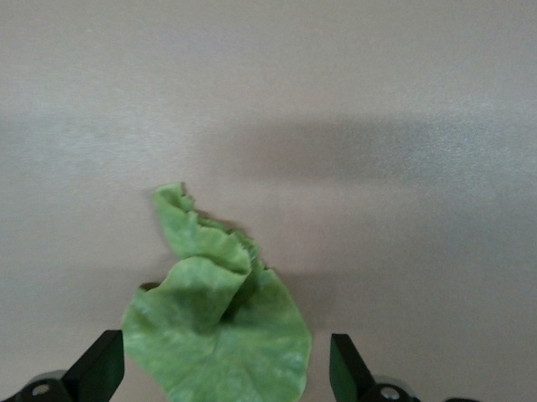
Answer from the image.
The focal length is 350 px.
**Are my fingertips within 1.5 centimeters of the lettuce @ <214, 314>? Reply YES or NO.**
NO

